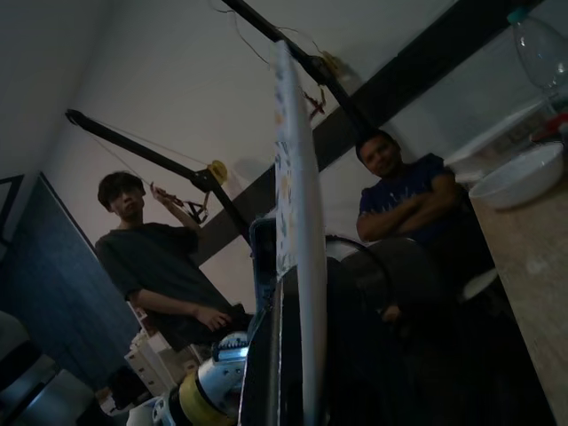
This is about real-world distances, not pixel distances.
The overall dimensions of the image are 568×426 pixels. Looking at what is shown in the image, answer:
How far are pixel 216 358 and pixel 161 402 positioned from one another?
97 millimetres

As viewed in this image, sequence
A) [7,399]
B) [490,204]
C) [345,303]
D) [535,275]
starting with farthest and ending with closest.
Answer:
1. [490,204]
2. [535,275]
3. [7,399]
4. [345,303]

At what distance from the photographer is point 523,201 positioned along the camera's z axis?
560mm

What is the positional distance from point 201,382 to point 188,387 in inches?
0.99

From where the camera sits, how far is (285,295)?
0.074 metres

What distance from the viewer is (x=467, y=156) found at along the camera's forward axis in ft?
2.413

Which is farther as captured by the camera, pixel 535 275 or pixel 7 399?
pixel 535 275

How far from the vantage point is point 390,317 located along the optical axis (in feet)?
3.040

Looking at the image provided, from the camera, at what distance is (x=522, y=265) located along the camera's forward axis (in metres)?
0.423

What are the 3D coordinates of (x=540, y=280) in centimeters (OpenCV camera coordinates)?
(26.5, 7.4, 37.4)

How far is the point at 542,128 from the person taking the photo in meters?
0.656

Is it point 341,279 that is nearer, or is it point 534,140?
point 341,279

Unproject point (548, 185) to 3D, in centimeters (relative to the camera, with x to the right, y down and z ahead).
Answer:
(40.1, -3.5, 55.0)

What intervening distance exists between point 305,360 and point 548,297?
37.5cm

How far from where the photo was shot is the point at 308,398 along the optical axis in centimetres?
6.1

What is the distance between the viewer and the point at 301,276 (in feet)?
0.235
